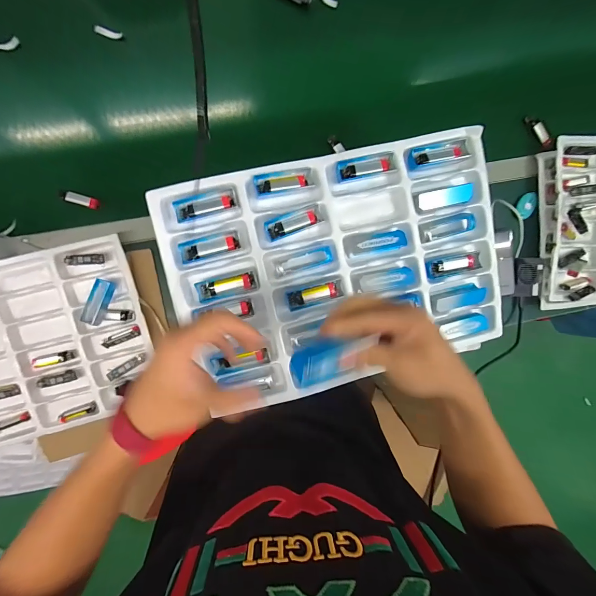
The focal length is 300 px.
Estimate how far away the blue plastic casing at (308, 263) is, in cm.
41.4
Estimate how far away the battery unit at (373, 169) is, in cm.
43.2
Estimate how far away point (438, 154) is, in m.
0.428
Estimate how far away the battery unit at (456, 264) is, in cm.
45.4
